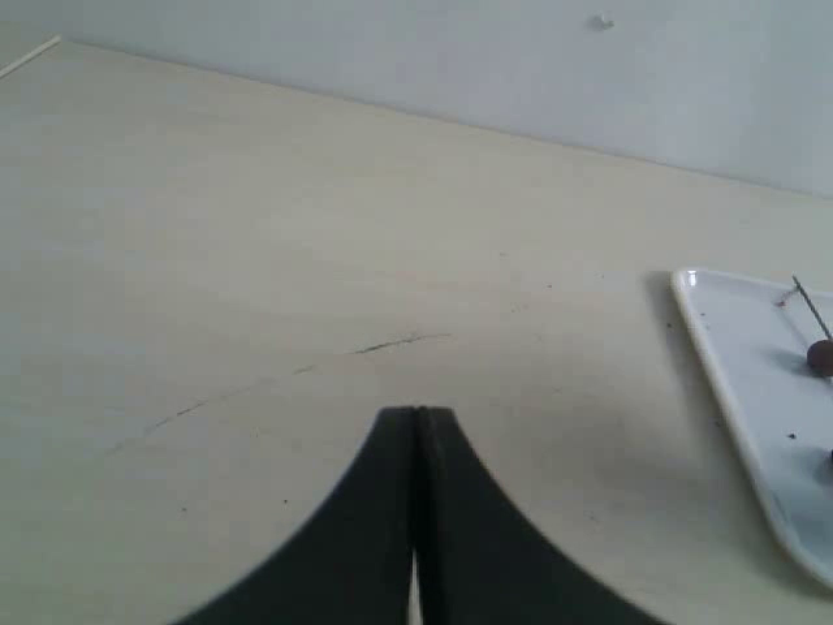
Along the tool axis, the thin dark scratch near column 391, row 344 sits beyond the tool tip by two hundred sixty-seven millimetres.
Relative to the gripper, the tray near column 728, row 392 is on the right.
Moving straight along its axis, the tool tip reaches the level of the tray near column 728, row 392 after two hundred sixty-nine millimetres.
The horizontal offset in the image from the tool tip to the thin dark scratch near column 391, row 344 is sixteen millimetres left.
